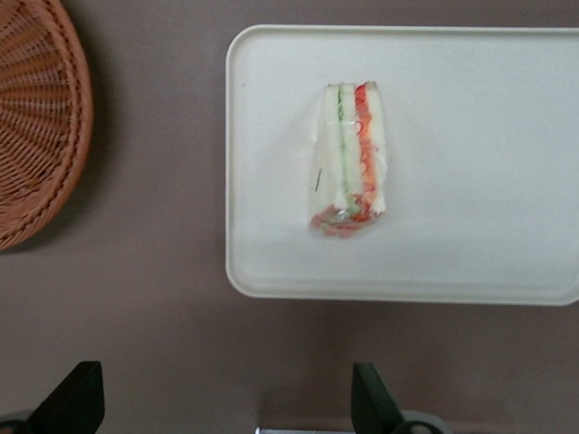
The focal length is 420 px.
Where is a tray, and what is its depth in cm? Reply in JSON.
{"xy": [495, 216], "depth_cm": 42.8}
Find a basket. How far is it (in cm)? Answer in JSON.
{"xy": [1, 93], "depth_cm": 40.5}
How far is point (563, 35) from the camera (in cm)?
38.7
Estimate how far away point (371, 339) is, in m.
0.464
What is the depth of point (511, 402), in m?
0.474
